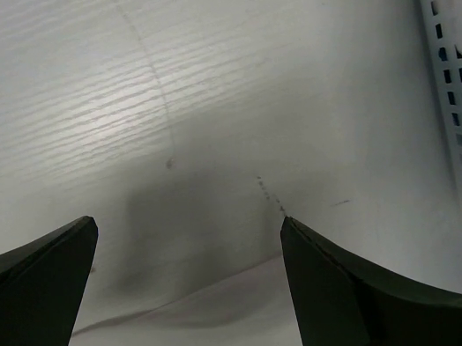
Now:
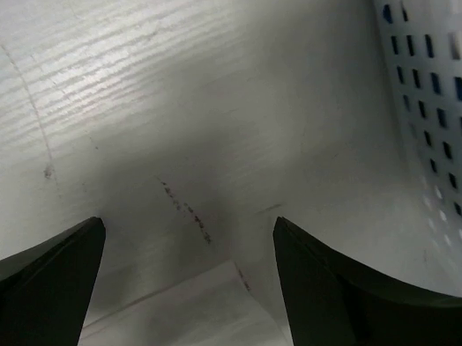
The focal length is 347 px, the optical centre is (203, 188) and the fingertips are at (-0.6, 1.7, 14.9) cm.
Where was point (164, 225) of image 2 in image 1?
[256, 212]
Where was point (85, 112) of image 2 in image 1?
[204, 118]
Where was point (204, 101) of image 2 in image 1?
[294, 114]
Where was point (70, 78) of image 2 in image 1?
[197, 91]
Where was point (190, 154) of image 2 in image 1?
[281, 155]
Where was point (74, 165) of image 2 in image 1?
[190, 159]
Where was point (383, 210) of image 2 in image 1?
[431, 210]
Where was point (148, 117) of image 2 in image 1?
[251, 124]
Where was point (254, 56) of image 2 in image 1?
[335, 82]
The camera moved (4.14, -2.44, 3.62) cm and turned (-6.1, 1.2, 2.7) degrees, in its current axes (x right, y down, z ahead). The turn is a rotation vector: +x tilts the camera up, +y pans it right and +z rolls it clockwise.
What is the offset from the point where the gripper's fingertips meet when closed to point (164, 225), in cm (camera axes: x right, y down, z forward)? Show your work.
Same point in image 1: (256, 212)
Lens distortion: small
With the camera's turn undone = (256, 212) rotated by (6.1, -1.2, -2.7) degrees = (249, 173)
Disparity in x = 249 - 164 = 85 px
Pixels from centre = 249 - 203 = 46 px
Depth = (focal length * move right - pixels from centre * move ahead) / disparity = (347 * 4.14 - 46 * 3.62) / 85 = (1436.58 - 166.52) / 85 = 1270.06 / 85 = 14.9 cm
Right of the camera = (x - centre x) * depth / focal length = (164 - 203) * 14.9 / 347 = -1.7 cm
Down from the camera = (y - centre y) * depth / focal length = (225 - 188) * 14.9 / 347 = 1.6 cm
From the fingertips = (right, down, depth) - fingertips = (-1.7, 1.6, 14.9) - (-0.6, 1.7, 14.9) = (-1.1, -0.1, 0.0) cm
Between the fingers? yes
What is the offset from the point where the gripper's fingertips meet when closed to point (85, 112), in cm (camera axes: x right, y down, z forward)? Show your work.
Same point in image 1: (204, 118)
Lens distortion: small
With the camera's turn undone = (204, 118) rotated by (6.1, -1.2, -2.7) degrees = (192, 79)
Disparity in x = 192 - 85 = 107 px
Pixels from centre = 192 - 203 = -11 px
Depth = (focal length * move right - pixels from centre * move ahead) / disparity = (347 * 4.14 - (-11) * 3.62) / 107 = (1436.58 - (-39.82)) / 107 = 1476.4 / 107 = 13.8 cm
Right of the camera = (x - centre x) * depth / focal length = (85 - 203) * 13.8 / 347 = -4.7 cm
Down from the camera = (y - centre y) * depth / focal length = (112 - 188) * 13.8 / 347 = -3.0 cm
From the fingertips = (right, down, depth) - fingertips = (-4.7, -3.0, 13.8) - (-0.6, 1.7, 14.9) = (-4.1, -4.7, -1.1) cm
Between the fingers? no
